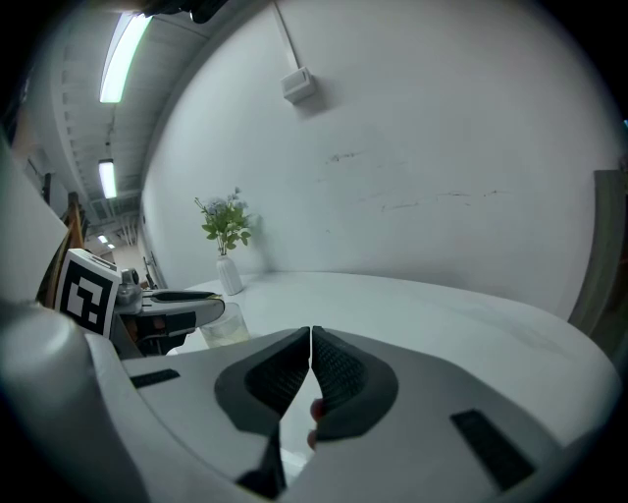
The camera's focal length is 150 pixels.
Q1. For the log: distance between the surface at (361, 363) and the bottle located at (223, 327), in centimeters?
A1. 16.6 cm

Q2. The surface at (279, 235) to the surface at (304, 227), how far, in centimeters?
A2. 10.5 cm

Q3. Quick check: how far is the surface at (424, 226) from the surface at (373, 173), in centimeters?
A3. 17.4 cm

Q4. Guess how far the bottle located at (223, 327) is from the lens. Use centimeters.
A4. 15.3 cm

